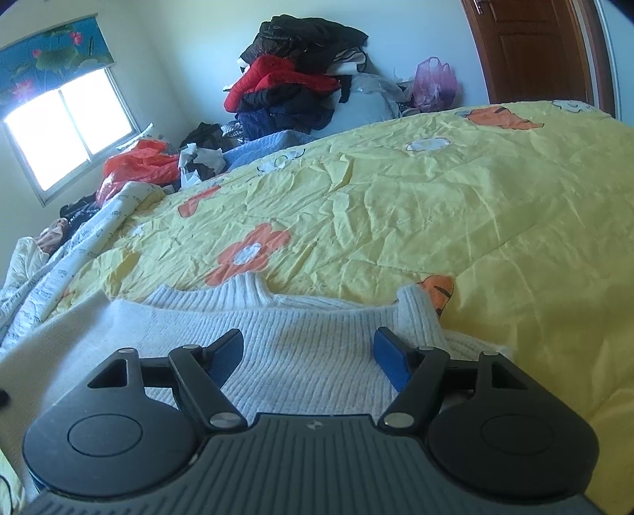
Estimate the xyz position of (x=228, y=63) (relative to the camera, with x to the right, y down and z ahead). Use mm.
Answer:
(-729, -1736, 2021)

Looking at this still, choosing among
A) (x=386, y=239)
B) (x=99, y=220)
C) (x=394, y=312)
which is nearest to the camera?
(x=394, y=312)

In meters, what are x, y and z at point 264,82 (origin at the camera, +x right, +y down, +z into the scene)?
(-0.266, -0.994, 1.363)

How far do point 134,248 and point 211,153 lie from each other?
0.478m

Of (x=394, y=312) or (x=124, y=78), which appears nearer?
(x=394, y=312)

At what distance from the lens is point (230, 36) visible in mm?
1839

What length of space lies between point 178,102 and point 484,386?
3.231 metres

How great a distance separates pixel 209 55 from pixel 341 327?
2.809 metres

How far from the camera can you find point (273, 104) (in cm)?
141.3

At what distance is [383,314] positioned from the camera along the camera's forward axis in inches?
5.84

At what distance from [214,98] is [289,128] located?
4.553 ft

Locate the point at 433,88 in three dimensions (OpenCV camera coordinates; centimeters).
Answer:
(72.9, -108.2, 146.0)

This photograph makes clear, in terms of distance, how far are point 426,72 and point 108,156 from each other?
2.424 m

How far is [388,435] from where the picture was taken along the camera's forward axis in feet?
0.173

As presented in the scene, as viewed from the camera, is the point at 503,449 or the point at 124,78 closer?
the point at 503,449

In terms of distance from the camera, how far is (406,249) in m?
0.215

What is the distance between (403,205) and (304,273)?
113mm

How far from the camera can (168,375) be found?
82 millimetres

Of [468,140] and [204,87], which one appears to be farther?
[204,87]

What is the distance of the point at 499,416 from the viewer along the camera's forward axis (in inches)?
2.01

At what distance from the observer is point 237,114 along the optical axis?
5.266 feet

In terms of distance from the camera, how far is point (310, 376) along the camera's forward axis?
13.4 cm

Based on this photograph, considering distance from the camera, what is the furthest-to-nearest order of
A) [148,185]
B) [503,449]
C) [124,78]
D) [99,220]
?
[124,78], [148,185], [99,220], [503,449]
